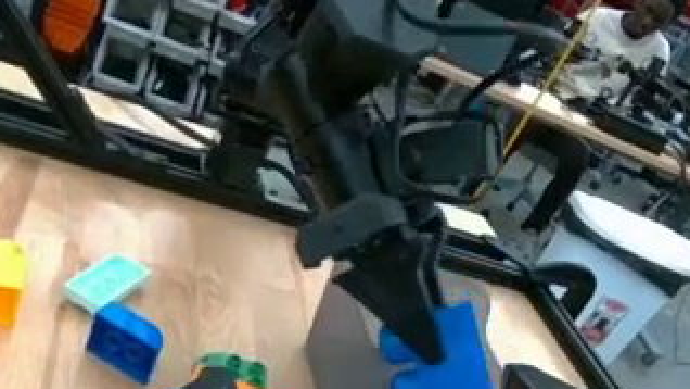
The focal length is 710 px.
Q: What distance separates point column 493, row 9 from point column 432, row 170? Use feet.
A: I'd say 6.8 ft.
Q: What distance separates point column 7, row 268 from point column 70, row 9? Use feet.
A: I'd say 7.8 ft.
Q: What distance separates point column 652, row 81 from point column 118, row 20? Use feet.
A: I'd say 6.8 ft.
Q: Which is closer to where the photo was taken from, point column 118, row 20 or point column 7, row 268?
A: It looks like point column 7, row 268 is nearer.
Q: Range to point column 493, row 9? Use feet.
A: Looks like 7.8 ft.
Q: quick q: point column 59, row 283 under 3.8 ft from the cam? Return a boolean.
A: True
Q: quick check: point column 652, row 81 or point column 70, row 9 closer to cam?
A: Point column 70, row 9.
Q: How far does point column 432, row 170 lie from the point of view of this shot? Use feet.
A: 1.4 ft or so.
